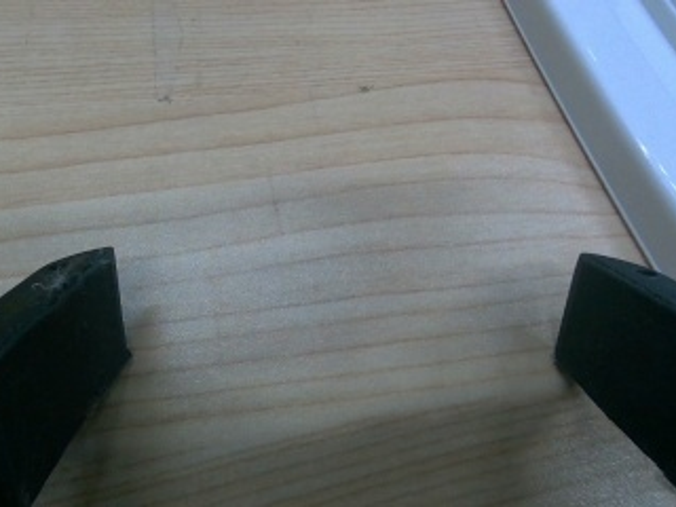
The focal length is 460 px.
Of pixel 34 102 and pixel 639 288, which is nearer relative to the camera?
pixel 639 288

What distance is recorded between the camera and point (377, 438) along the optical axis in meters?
0.091

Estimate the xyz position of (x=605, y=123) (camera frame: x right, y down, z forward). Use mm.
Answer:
(68, -34, 124)

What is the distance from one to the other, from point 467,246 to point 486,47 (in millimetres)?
67

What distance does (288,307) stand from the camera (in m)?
0.100

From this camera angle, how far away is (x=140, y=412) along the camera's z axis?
0.088 meters

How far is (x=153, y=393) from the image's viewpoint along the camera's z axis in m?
0.090

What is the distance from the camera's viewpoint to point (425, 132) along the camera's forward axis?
0.406 ft

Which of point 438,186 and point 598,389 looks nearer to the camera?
point 598,389

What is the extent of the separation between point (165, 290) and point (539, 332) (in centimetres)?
8.2

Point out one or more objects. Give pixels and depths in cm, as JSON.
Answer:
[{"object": "white lid", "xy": [634, 96], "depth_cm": 12.4}]

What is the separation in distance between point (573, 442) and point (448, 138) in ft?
0.248

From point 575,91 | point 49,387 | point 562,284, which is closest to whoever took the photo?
point 49,387

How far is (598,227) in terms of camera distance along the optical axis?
11.5 centimetres

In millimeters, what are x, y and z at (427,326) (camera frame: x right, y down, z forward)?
(19, 16, 101)

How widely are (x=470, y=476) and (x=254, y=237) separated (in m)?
0.067

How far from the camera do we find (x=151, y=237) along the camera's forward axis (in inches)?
4.12

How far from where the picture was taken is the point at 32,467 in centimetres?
6.0
